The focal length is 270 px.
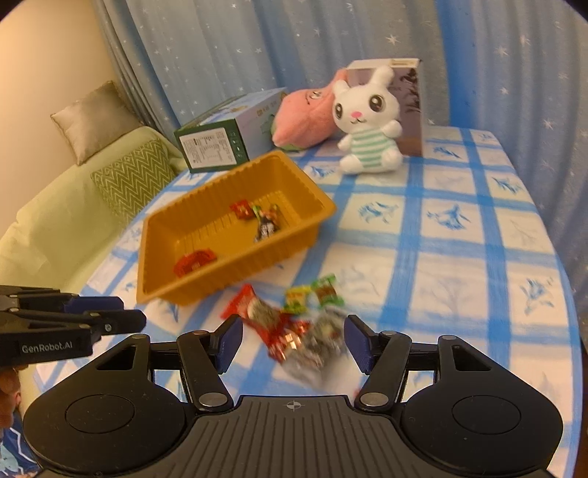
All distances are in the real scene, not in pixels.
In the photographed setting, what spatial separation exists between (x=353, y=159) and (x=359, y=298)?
257mm

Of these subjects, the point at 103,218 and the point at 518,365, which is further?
the point at 103,218

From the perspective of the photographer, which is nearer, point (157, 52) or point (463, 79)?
point (463, 79)

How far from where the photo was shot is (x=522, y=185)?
34.6 centimetres

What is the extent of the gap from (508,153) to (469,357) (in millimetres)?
702

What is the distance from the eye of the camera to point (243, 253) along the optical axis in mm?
306

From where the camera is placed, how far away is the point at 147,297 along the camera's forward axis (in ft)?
0.97

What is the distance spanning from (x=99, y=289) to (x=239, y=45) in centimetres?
83.1

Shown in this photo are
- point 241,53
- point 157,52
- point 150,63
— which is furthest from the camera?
point 150,63

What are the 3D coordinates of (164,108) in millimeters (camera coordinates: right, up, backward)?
(-695, 785, -1211)

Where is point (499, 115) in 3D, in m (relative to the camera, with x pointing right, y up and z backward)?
(0.500, 0.338, -0.464)

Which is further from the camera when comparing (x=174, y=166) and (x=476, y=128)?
(x=174, y=166)

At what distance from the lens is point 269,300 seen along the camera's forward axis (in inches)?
13.17

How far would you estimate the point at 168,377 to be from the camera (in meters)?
0.28

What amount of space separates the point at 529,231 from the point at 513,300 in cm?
13.0

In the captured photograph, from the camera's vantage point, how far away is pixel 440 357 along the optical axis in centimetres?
7.2

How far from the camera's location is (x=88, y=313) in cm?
15.1

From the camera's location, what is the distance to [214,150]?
1.934 ft

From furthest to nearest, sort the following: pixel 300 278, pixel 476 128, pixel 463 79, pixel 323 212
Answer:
1. pixel 476 128
2. pixel 463 79
3. pixel 300 278
4. pixel 323 212

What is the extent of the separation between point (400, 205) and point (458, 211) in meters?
0.09

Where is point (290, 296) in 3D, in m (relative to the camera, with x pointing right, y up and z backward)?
(-0.004, -0.049, -0.318)

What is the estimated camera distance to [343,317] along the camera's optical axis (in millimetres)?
271

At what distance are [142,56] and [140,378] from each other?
62.73 inches
